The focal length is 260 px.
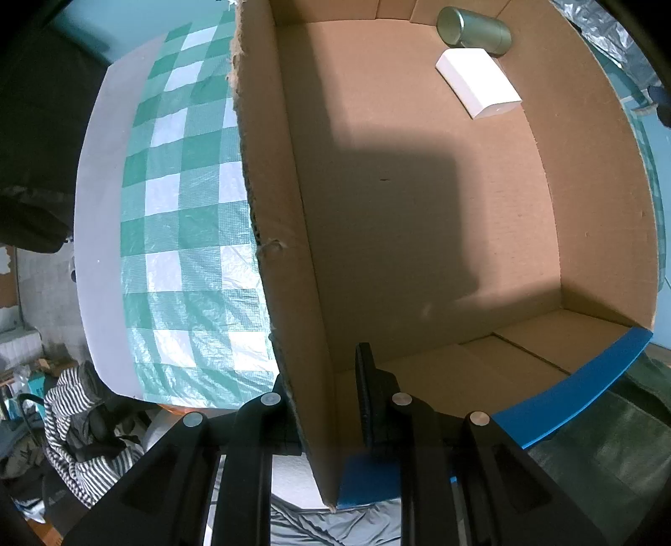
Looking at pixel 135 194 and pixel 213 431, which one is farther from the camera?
pixel 135 194

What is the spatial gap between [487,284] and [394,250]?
0.296ft

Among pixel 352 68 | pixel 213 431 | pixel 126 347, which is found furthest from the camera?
pixel 126 347

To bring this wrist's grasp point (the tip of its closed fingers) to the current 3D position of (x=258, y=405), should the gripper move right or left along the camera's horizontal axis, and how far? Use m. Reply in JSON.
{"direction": "left", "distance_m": 0.024}

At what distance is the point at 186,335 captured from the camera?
228 millimetres

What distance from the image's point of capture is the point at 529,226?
0.188 m

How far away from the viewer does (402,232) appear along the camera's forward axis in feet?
0.601

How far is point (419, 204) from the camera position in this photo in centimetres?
18.0

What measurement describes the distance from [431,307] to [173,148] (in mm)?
291

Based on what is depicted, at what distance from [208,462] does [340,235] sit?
0.526ft

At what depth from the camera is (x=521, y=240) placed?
18.9 cm

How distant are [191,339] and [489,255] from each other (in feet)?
0.956

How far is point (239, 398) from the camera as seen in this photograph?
237 mm

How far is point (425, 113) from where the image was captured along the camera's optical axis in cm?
17.0

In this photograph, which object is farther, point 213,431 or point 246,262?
point 246,262

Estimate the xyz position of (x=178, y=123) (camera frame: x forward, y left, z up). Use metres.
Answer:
(0.197, 0.167, 0.170)

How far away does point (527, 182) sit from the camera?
186 millimetres

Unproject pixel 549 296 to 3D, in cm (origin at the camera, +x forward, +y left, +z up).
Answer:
(19.8, -22.3, -1.5)

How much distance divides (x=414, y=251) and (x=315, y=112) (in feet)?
0.441

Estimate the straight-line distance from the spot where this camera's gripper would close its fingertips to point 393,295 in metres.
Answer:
0.078

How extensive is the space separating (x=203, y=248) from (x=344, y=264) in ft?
0.445

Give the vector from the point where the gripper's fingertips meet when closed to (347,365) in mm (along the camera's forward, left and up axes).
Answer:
(63, -10, -30)

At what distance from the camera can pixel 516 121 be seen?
6.99 inches

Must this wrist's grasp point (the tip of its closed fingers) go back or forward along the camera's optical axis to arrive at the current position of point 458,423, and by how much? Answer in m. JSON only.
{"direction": "back", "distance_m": 0.064}

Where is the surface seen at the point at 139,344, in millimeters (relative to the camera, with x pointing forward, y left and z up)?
(229, 227, -72)

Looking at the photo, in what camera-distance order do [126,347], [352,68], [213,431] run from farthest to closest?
[126,347]
[352,68]
[213,431]
